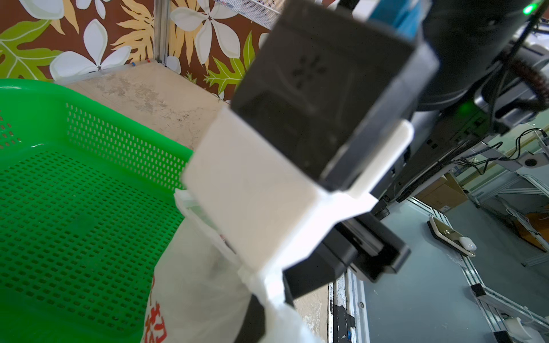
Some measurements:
Q1. What depth would a depth sensor at the camera report for the surface at (159, 71)?
1) 35cm
2) 207cm
3) 64cm
4) 115cm
A1. 3

Q2. Can you tell if the surface at (428, 220) is more than 200cm away from the camera?
1) No
2) Yes
A2. 1

Q3. How far is the surface at (78, 296) from me, looking through this camera?
1) 24cm
2) 38cm
A3. 1

Q4. Which has more distance from the camera: the surface at (226, 32) or the surface at (97, 268)?
1) the surface at (97, 268)
2) the surface at (226, 32)
A4. 2

Q5. If I'm looking through this camera, how far away is the surface at (439, 297)?
1) 50cm
2) 107cm
A5. 1

Q6. For this image, determine the depth of the surface at (74, 115).
1) 32cm
2) 59cm
A6. 1

Q7. what is distance between the surface at (78, 296) and the surface at (226, 32)
1) 333cm
2) 69cm
3) 152cm
4) 32cm
A7. 2

Q8. For the log: distance between the surface at (428, 220) and the surface at (74, 115)?
1) 174cm
2) 284cm
3) 107cm
A8. 3

